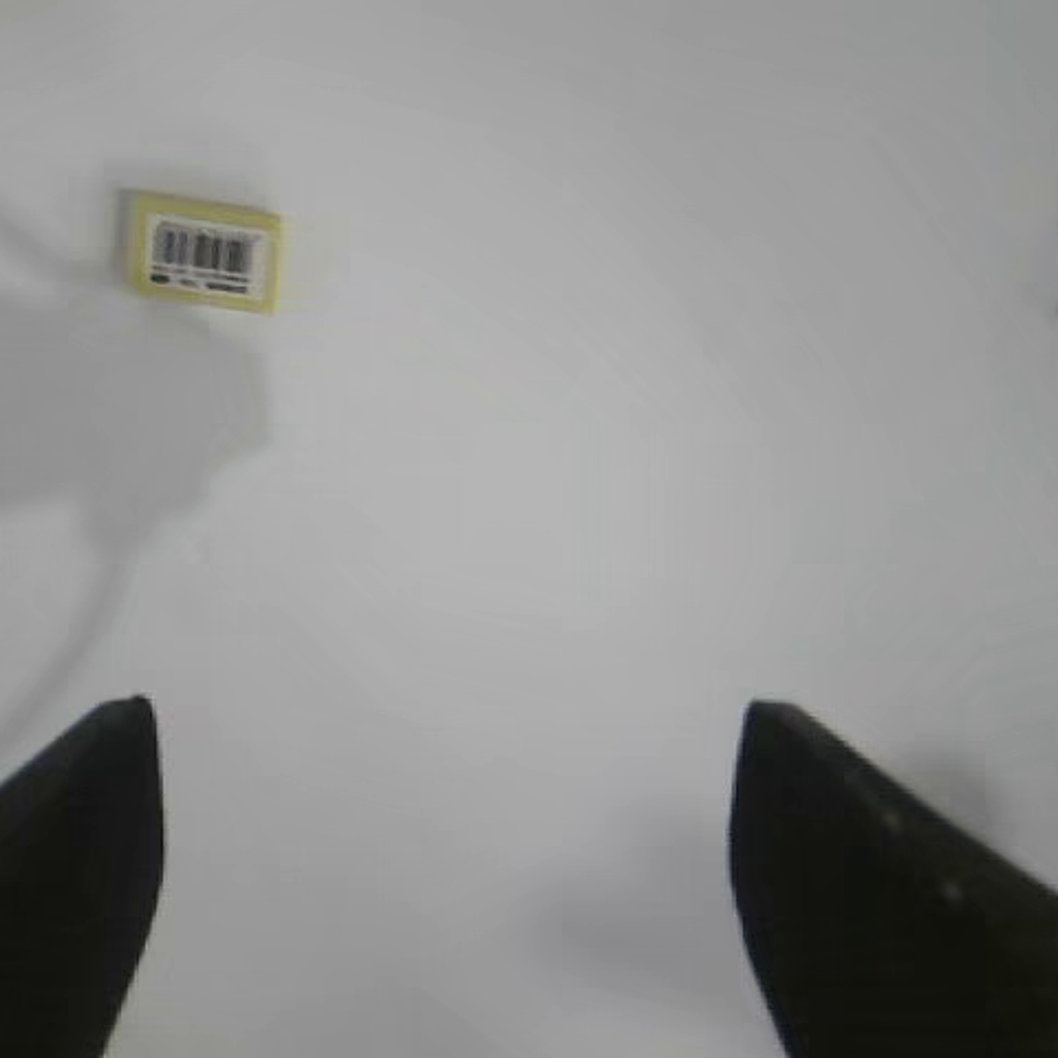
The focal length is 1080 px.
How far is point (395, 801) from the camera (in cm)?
27.2
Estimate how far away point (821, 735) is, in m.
0.108
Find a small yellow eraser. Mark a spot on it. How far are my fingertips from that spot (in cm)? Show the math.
Where the fingertips would meet: at (446, 809), depth: about 12.0 cm
Small yellow eraser: at (192, 252), depth: about 23.7 cm
Forward = object depth - fingertip depth = 23.7 - 12.0 = 11.7 cm
Right of the fingertips: about -5.3 cm
Down from the fingertips: about -8.7 cm
Distance = sqrt(forward^2 + right^2 + down^2) = sqrt(11.7^2 + (-5.3)^2 + (-8.7)^2) = 15.5 cm
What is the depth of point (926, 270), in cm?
27.1
